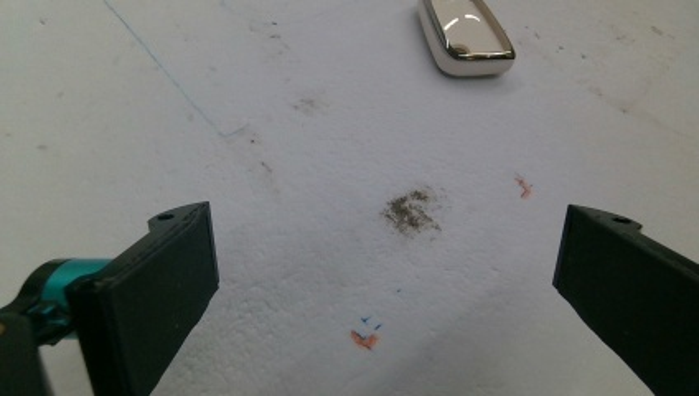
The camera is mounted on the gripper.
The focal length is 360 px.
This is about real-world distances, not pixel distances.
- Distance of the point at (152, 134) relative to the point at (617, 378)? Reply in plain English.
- About 20.5 cm apart.
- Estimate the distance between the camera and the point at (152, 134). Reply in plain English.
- Roughly 15.8 cm.
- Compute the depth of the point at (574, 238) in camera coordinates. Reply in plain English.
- Looks like 9.0 cm.
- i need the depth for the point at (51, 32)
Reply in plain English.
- About 18.5 cm from the camera.
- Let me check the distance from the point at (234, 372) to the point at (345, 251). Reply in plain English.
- About 5.5 cm, straight-line.
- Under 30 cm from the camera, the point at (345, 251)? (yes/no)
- Yes
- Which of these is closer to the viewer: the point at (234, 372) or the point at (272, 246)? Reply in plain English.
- The nearer one is the point at (234, 372).
